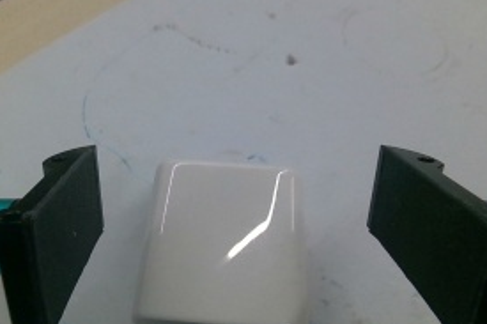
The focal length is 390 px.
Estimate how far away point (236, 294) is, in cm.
10.3
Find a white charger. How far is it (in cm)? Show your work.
Position in the image: (224, 250)
Edges: (142, 269), (305, 269)
Apparent span = 305 − 142 = 163 px
Physical span ≈ 4.6 cm
Depth = focal length × physical span ÷ apparent span = 390 × 4.6 ÷ 163 = 11.0 cm
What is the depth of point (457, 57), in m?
0.18
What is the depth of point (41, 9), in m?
0.23
